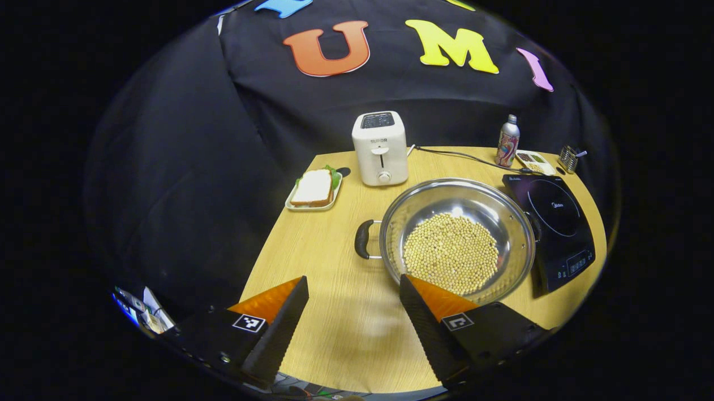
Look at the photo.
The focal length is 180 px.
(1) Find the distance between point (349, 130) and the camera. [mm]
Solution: 622 millimetres
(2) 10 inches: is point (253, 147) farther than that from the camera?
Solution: yes
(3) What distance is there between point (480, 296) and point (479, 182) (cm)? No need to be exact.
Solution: 23 centimetres
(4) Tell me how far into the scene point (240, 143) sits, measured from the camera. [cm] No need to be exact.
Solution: 52 centimetres
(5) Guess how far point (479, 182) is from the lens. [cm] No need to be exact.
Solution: 29 centimetres
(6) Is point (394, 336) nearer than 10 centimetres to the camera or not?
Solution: no
